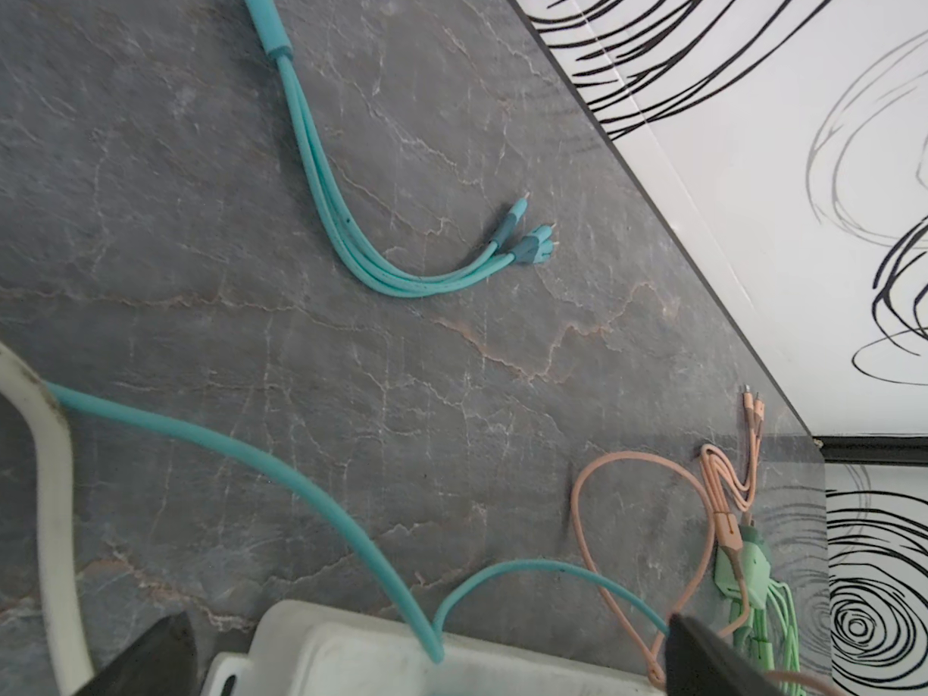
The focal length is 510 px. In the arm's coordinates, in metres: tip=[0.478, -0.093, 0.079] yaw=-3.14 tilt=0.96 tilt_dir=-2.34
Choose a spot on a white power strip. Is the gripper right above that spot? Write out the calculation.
White power strip: at (337, 695)
Spot straight below the gripper: (253, 563)
Offset right in the picture: about 0.010 m
Offset up in the picture: about -0.027 m
Picture right, in the arm's axes = (cos(yaw), sin(yaw)) = (cos(-3.14), sin(-3.14)) = (-1.000, -0.002)
Picture up, in the arm's axes = (-sin(yaw), cos(yaw)) = (0.002, -1.000)
Move = offset right * picture right + offset up * picture up = 0.010 * (-1.000, -0.002) + (-0.027) * (0.002, -1.000) = (-0.010, 0.027) m
New position = tip + move = (0.478, -0.093) + (-0.010, 0.027) = (0.468, -0.066) m
Length of the move = sqrt((-0.010)^2 + 0.027^2) = 0.029 m
Lined up (within 0.02 m)? 0.029 >= 0.02, so no
